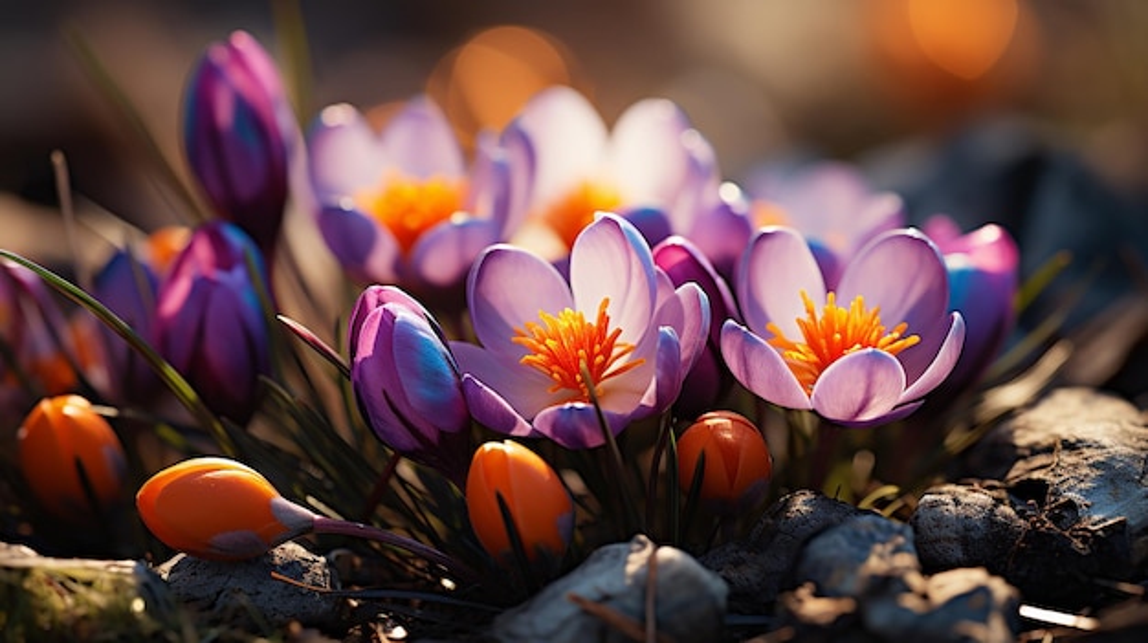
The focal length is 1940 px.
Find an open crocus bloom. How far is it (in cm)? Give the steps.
Pixel: (578, 337)
Edges: (463, 372), (705, 299)
Apparent span = sqrt((705 - 463)**2 + (372 - 299)**2) = 253 px
Actual span ~ 4.6 cm
Distance = focal length * actual span / apparent span = 1940 * 4.6 / 253 = 35.3 cm
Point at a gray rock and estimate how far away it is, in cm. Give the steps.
Pixel: (257, 587)
Edges: (156, 570), (342, 601)
Apparent span = sqrt((342 - 156)**2 + (601 - 570)**2) = 189 px
Actual span ~ 3.4 cm
Distance = focal length * actual span / apparent span = 1940 * 3.4 / 189 = 34.9 cm
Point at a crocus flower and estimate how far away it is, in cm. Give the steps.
Pixel: (242, 515)
Edges: (136, 493), (470, 574)
Apparent span = sqrt((470 - 136)**2 + (574 - 493)**2) = 344 px
Actual span ~ 6.1 cm
Distance = focal length * actual span / apparent span = 1940 * 6.1 / 344 = 34.4 cm
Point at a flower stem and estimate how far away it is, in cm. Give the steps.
Pixel: (391, 541)
Edges: (316, 517), (477, 576)
Apparent span = sqrt((477 - 316)**2 + (576 - 517)**2) = 171 px
Actual span ~ 3.0 cm
Distance = focal length * actual span / apparent span = 1940 * 3.0 / 171 = 34.0 cm
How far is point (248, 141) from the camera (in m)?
0.425
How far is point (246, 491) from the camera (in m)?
0.343
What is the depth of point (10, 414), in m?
0.430
